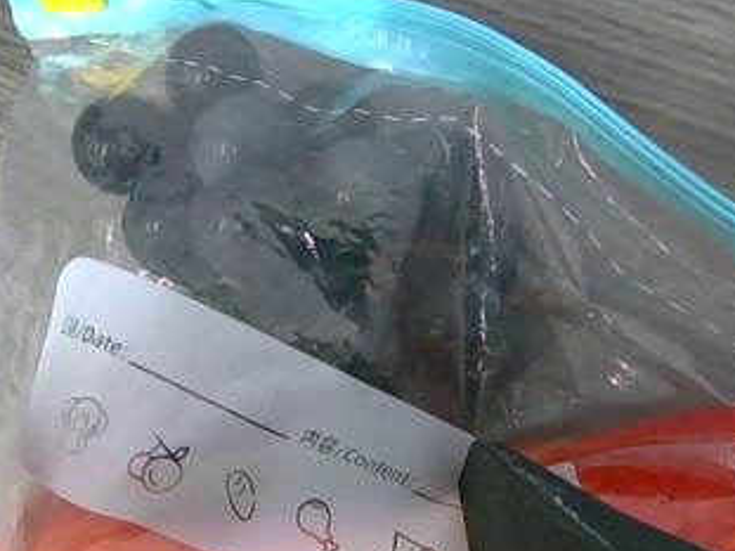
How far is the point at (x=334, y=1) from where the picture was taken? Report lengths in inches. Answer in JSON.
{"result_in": 6.5}
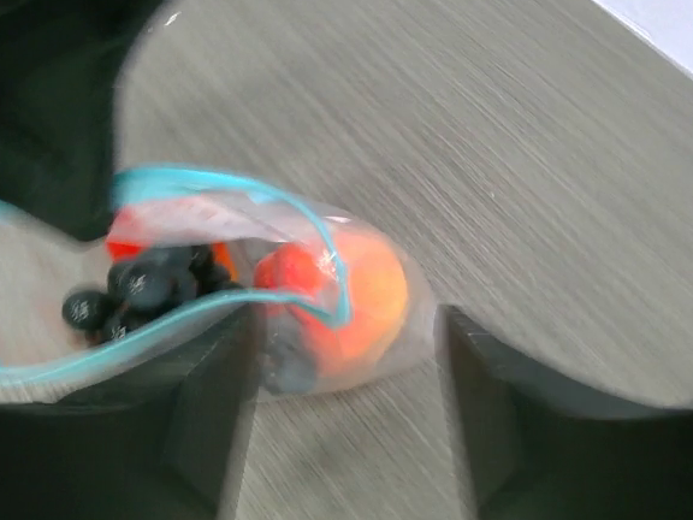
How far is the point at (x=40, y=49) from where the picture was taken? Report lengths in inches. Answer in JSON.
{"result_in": 4.2}
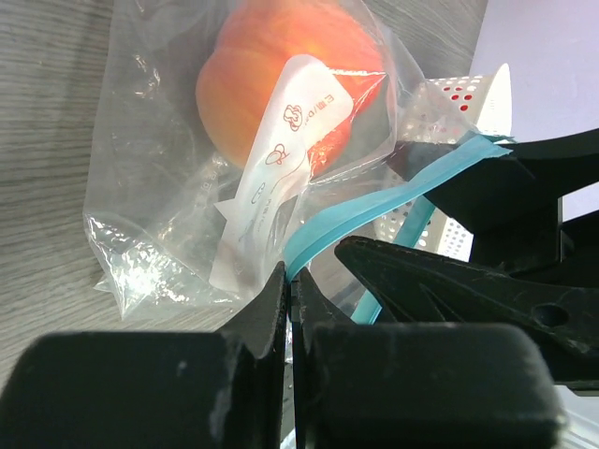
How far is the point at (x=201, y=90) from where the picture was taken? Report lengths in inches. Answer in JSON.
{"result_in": 6.1}
